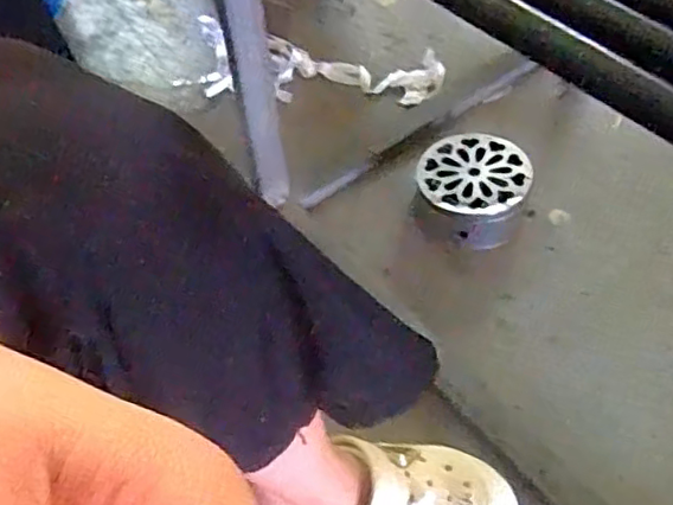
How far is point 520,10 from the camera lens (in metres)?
0.251

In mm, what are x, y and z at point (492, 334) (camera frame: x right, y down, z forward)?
(169, 89, 759)

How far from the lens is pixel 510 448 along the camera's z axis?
677mm

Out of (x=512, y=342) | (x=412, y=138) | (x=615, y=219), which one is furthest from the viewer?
(x=412, y=138)

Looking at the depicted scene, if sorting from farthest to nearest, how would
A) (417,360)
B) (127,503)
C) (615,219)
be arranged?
(615,219), (417,360), (127,503)

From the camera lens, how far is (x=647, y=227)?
2.743ft

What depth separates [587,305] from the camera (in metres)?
0.792

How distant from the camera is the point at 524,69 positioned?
0.978 m

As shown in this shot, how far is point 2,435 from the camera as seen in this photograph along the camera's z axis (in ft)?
0.388

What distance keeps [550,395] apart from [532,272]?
0.157 m

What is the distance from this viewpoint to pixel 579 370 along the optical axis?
74.3 cm

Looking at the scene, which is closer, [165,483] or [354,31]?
[165,483]

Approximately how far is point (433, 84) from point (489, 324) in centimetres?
38.6

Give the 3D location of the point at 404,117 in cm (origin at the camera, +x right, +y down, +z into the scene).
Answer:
(9.5, -18.7, 97.7)

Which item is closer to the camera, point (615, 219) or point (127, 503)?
point (127, 503)

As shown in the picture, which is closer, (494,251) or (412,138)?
(494,251)

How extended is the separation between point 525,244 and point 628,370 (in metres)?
0.186

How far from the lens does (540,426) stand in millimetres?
695

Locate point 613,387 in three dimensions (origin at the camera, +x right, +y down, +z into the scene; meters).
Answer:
(0.291, 0.141, 0.731)

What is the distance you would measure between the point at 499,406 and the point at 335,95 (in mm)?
521

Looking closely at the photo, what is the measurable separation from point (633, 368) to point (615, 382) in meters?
0.028

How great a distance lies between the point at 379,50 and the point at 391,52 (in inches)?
0.77

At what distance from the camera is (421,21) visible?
42.07 inches
